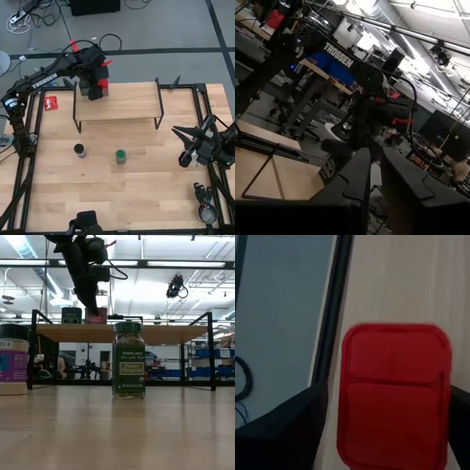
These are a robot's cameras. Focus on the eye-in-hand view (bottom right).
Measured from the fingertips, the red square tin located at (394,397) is 26 millimeters away.
